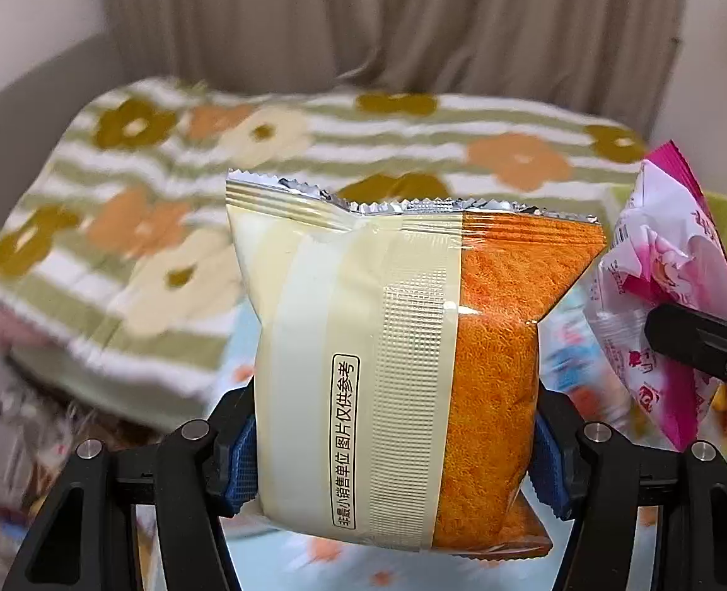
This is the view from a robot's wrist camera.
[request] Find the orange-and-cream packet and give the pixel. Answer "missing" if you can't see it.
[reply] (x=404, y=374)
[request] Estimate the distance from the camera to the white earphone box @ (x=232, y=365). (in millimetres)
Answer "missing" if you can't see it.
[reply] missing
